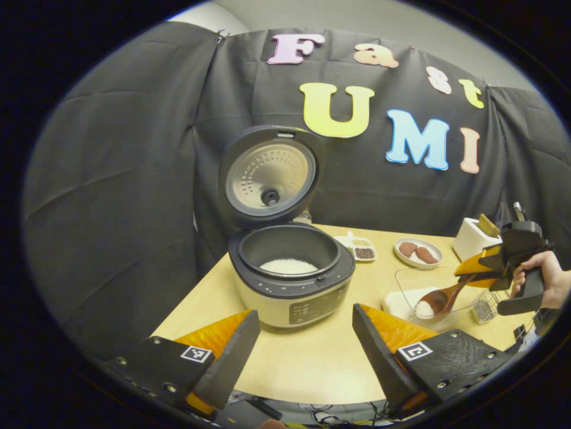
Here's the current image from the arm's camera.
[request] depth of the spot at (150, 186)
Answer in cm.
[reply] 67.3 centimetres from the camera.
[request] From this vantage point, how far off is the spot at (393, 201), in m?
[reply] The depth is 0.848 metres.
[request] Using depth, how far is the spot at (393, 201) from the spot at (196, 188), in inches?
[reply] About 40.8 inches apart.
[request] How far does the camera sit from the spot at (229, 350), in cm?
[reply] Maybe 8.0 centimetres.
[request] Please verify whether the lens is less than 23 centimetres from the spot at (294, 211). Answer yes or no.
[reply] no
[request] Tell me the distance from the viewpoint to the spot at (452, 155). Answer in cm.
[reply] 68.8 centimetres or so.
